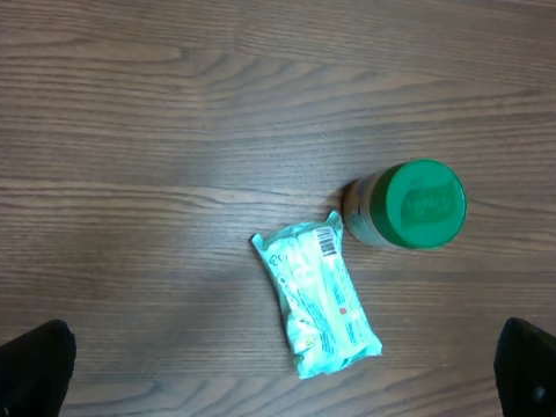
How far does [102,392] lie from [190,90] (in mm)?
260

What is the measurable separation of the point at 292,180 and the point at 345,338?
14.3cm

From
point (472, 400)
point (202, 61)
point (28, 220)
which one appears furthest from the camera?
point (472, 400)

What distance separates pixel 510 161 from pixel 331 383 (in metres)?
0.286

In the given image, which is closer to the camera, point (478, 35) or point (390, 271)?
point (390, 271)

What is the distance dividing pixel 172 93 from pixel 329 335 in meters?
0.245

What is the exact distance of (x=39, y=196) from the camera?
0.298m

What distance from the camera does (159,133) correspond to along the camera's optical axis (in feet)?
1.049

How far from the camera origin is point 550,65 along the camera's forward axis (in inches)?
16.06

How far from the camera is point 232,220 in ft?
1.074

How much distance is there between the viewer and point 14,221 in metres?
0.293

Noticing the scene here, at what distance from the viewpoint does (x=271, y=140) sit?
339mm

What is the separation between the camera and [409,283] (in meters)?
0.357

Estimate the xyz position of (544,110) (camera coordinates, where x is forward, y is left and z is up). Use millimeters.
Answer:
(402, -285, 105)

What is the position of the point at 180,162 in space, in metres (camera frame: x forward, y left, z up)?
(0.322, 0.084, 0.039)

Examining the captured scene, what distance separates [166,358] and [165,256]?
84 millimetres

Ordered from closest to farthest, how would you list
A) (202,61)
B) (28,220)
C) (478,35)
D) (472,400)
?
(28,220), (202,61), (472,400), (478,35)

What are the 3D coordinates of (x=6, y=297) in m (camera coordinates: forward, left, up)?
(0.288, 0.213, -0.069)

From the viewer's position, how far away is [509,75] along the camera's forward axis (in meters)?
0.396

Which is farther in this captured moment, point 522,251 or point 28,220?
point 522,251

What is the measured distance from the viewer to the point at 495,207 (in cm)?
38.2

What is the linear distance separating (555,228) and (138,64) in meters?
0.442
